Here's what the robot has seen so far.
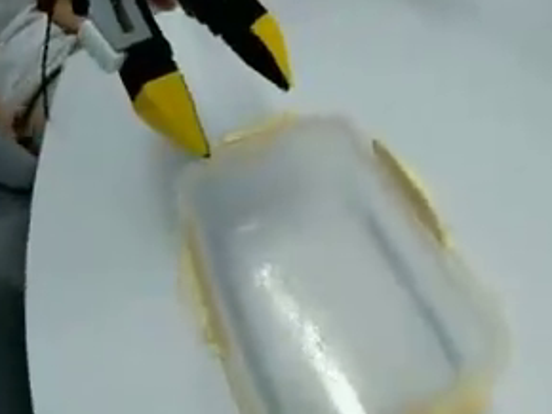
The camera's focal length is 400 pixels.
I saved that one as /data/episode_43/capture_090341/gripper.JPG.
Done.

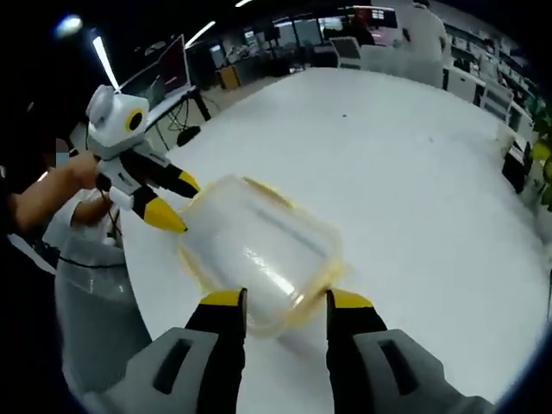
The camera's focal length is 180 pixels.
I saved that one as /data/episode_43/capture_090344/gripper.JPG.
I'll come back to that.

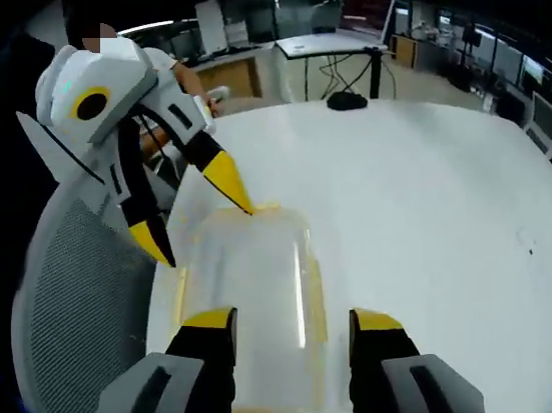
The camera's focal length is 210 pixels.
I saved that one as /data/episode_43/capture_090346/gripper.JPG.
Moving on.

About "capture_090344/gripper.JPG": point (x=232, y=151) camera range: 15 in
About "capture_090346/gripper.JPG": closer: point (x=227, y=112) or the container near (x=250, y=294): the container near (x=250, y=294)
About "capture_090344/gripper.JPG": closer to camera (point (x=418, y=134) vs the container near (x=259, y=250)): the container near (x=259, y=250)
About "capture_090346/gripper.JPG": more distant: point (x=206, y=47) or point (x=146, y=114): point (x=206, y=47)
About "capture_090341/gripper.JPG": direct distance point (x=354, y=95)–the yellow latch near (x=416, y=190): 5 in
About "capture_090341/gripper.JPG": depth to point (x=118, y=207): 13 in
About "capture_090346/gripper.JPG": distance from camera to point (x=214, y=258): 10 in
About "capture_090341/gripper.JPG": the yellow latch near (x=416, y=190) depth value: 11 in
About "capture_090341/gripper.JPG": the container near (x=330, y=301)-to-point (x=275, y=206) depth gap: 2 in
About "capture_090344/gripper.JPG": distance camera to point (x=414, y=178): 9 in
